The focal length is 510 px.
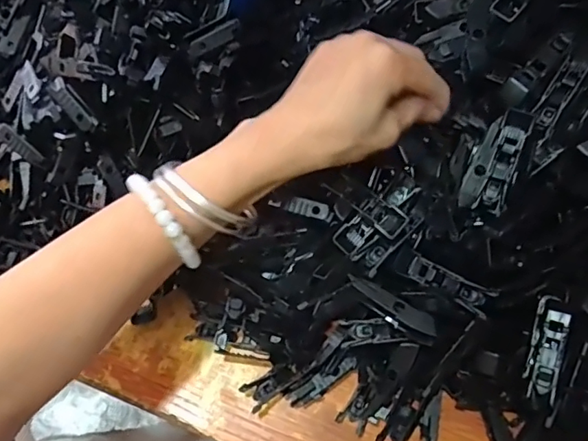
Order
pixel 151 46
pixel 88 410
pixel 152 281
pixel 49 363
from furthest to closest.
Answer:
pixel 88 410
pixel 151 46
pixel 152 281
pixel 49 363

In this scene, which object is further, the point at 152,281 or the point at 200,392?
the point at 200,392

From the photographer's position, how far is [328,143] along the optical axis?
0.938 feet

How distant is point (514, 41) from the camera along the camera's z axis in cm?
33.5

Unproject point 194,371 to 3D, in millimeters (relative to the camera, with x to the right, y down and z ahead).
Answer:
(-74, 112, 385)

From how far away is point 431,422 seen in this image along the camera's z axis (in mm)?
357

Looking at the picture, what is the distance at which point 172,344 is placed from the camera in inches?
15.39

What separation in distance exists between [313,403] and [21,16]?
40.6cm

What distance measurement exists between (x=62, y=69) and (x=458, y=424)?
0.39m

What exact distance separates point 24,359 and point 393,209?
0.23m

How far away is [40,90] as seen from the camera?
38.1 centimetres

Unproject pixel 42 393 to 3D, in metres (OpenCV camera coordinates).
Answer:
(-0.124, 0.085, 0.259)

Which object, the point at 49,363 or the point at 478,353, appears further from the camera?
the point at 478,353

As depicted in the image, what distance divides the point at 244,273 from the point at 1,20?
31.3 cm

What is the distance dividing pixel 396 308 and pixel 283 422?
4.89 inches

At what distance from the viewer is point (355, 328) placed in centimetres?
35.4

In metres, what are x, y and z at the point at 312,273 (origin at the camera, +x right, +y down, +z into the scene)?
(0.013, 0.037, 0.358)

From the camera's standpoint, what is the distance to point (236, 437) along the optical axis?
0.37 meters

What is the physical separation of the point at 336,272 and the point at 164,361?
147mm

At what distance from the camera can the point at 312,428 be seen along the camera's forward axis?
371 millimetres

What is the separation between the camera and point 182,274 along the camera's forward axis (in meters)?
0.40

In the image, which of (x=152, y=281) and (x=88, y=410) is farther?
(x=88, y=410)

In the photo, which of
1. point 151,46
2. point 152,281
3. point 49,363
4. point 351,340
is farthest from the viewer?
point 151,46
